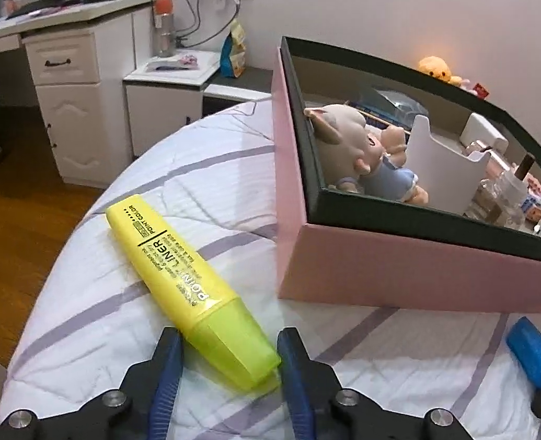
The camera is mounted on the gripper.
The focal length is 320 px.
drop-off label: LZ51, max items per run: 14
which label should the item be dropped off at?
LZ51
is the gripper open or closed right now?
open
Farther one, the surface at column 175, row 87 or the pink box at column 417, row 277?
The surface at column 175, row 87.
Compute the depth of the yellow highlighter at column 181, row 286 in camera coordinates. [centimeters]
11.4 centimetres.
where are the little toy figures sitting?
in the pink box
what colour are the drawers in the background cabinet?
white
